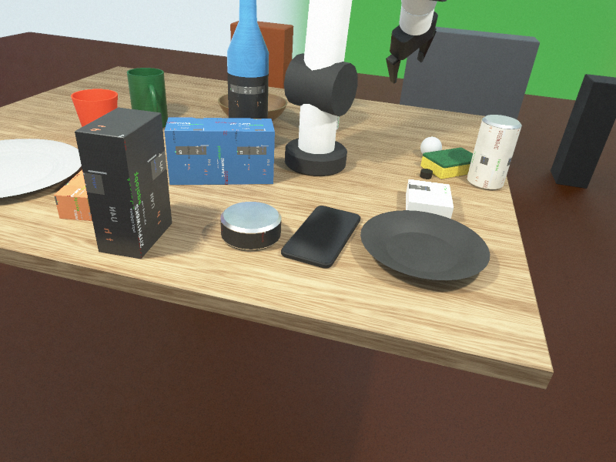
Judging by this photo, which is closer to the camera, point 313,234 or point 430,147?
point 313,234

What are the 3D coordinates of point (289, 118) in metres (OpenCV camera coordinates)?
(-0.043, -0.267, 1.138)

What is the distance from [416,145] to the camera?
3.404ft

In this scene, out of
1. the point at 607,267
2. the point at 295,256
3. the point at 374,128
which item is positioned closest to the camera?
the point at 295,256

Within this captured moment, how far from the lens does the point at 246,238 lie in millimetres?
637

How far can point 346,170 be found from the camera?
0.902 metres

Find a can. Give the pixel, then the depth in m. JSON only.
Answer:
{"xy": [250, 225], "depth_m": 0.641}

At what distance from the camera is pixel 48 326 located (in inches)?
62.62

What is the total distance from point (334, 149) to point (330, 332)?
1.433 ft

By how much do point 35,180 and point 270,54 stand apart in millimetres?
1225

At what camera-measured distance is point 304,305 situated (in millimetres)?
563

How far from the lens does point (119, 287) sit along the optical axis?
0.605 meters

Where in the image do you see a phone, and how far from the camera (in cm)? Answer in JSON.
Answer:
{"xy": [321, 236], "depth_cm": 68.0}

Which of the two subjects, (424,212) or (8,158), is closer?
(424,212)

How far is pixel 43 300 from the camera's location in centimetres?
169.5

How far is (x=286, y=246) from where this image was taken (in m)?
0.652

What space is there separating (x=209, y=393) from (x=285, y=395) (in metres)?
0.224

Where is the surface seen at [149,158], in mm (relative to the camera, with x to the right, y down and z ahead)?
(-199, -92, 601)

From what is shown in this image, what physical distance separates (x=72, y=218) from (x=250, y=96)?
14.82 inches

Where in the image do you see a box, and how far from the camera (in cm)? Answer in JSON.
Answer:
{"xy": [219, 151], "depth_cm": 78.5}
